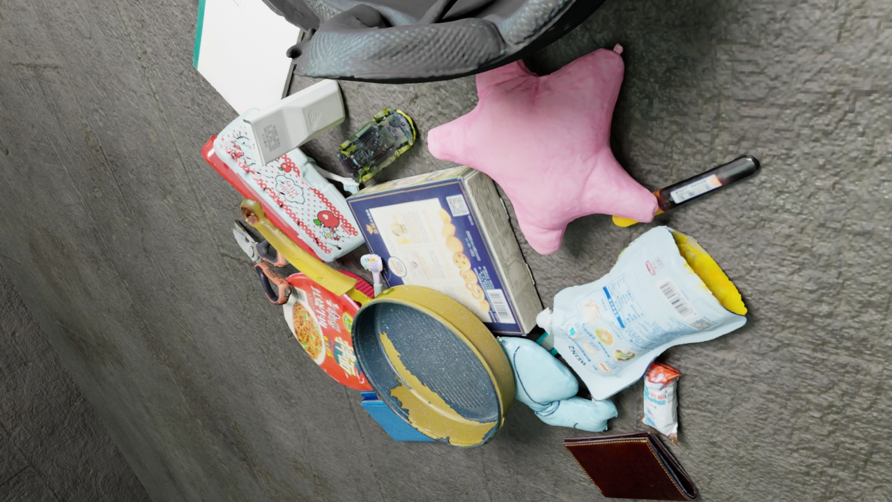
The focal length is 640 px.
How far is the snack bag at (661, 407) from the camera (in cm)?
62.0
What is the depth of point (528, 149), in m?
0.477
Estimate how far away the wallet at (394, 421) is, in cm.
94.0
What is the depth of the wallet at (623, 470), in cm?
70.4
